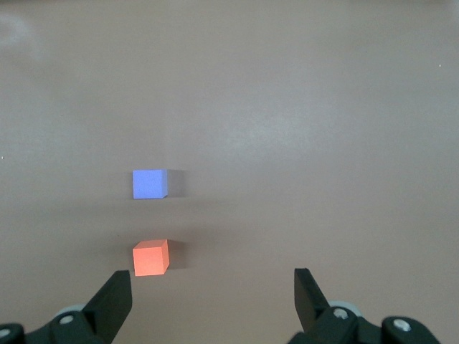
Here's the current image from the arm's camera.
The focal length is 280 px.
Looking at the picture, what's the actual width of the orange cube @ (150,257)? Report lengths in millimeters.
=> approx. 72 mm
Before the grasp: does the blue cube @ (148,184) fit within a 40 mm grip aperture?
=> no
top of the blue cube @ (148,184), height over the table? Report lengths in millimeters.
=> approx. 65 mm
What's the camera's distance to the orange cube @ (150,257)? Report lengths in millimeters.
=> approx. 590 mm
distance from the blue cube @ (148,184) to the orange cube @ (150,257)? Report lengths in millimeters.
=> approx. 157 mm
